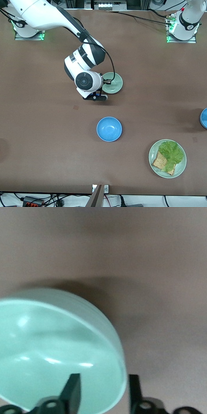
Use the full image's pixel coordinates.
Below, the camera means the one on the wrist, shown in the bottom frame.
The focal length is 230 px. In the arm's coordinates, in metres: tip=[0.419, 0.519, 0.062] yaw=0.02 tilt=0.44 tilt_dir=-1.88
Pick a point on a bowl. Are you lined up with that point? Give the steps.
Bowl: pixel (37, 351)
Going straight down, the gripper lands at: (119, 330)
Gap right in the picture ~ -0.080 m
Gap up in the picture ~ -0.020 m
Picture right, in the arm's axes = (cos(yaw), sin(yaw)) = (cos(0.02), sin(0.02)) = (1.000, 0.020)
Picture up, in the arm's axes = (-sin(yaw), cos(yaw)) = (-0.020, 1.000)
Move = gap right * picture right + gap up * picture up = -0.080 * (1.000, 0.020) + (-0.020) * (-0.020, 1.000) = (-0.080, -0.022) m
Goal = tip + move = (0.419, 0.519) + (-0.080, -0.022) = (0.339, 0.497) m
Length of the move = sqrt((-0.080)**2 + (-0.022)**2) = 0.083 m
Lined up (within 0.02 m)? 0.083 >= 0.02, so no
